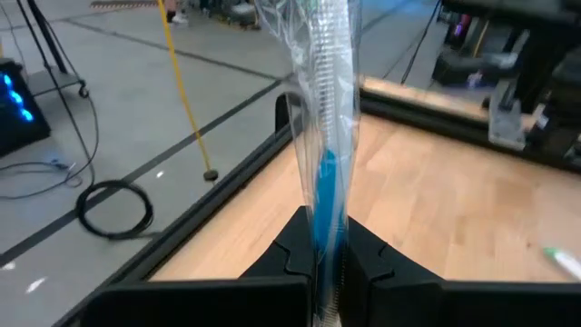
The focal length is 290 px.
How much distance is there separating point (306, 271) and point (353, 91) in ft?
0.148

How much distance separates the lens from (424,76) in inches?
111.59

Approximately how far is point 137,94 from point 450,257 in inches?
101.25

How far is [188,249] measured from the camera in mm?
313

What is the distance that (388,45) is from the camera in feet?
11.539

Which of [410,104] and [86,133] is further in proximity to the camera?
[86,133]

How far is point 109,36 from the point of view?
343.9 centimetres

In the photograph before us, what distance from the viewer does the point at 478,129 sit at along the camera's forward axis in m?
0.501

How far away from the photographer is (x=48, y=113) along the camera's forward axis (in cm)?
209.0

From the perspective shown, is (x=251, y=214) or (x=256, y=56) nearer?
(x=251, y=214)

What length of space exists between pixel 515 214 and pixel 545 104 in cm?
19.8

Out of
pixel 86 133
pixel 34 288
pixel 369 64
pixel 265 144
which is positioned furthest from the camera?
pixel 369 64

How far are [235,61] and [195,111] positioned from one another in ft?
3.388

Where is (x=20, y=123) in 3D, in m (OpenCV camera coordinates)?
(-1.668, -0.266, 1.783)

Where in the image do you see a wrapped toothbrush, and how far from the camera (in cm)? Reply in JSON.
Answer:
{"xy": [327, 109], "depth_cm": 7.5}

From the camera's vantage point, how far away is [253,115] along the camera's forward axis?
2.159 meters

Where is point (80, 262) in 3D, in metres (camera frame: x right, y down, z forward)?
(-0.877, 0.398, 1.201)

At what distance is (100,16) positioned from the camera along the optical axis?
404.1 cm
